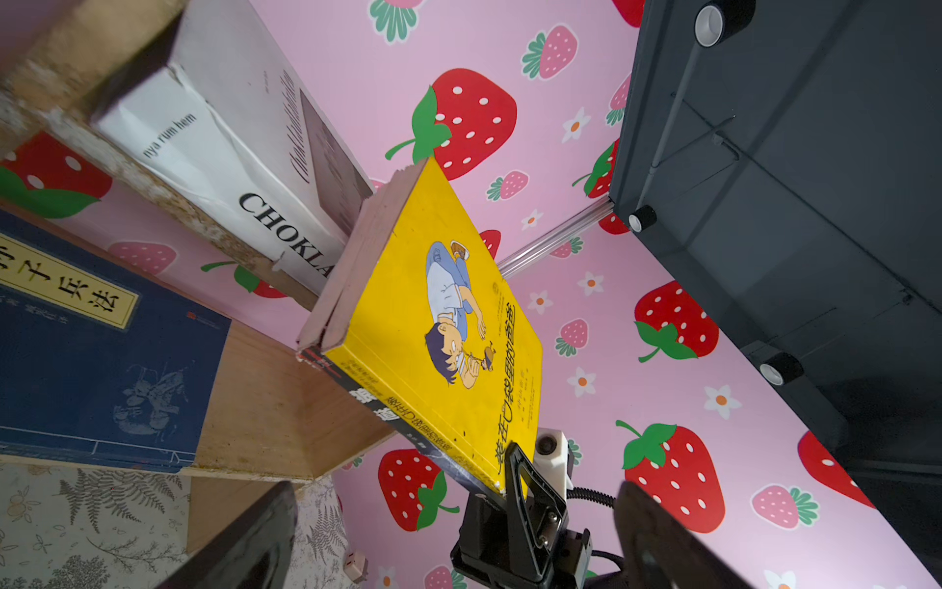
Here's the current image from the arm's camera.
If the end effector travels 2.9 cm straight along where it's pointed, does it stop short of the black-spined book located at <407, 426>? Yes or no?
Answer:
Yes.
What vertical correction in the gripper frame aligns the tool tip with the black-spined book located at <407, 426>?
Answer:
Down 3.8 cm.
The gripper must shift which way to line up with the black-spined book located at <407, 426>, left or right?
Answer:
left
